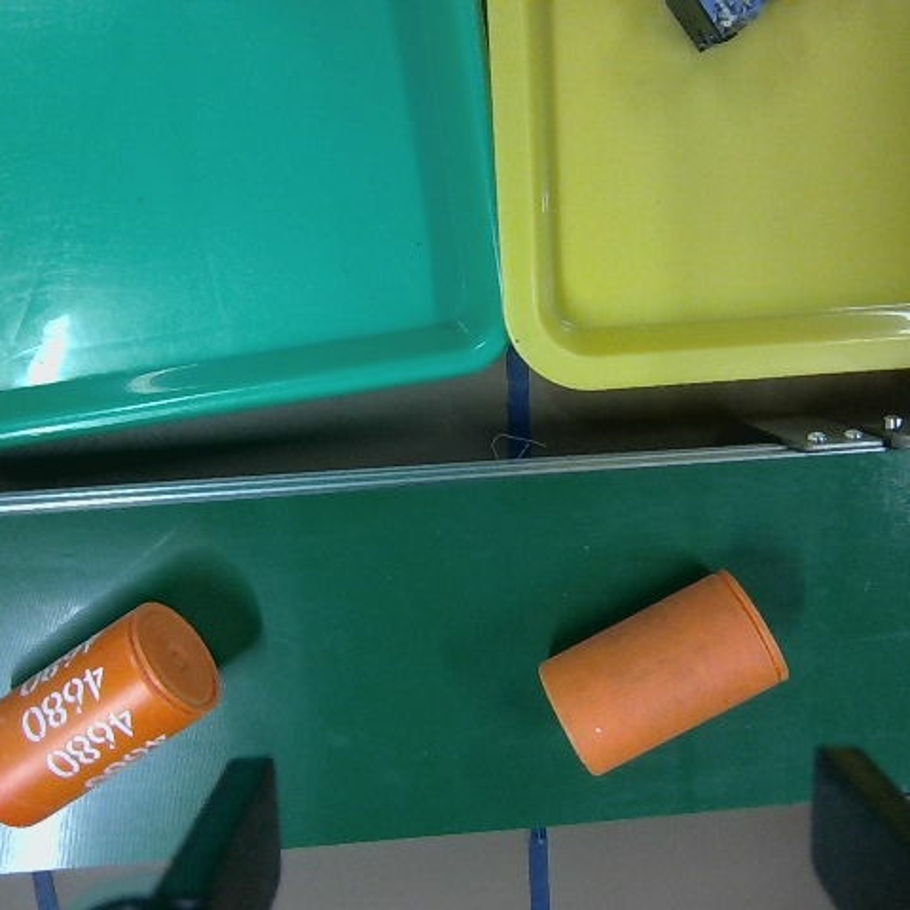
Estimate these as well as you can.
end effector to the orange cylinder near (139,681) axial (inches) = 5.5
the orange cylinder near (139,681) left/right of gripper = left
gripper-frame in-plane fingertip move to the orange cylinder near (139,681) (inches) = 5.0 left; 1.3 down
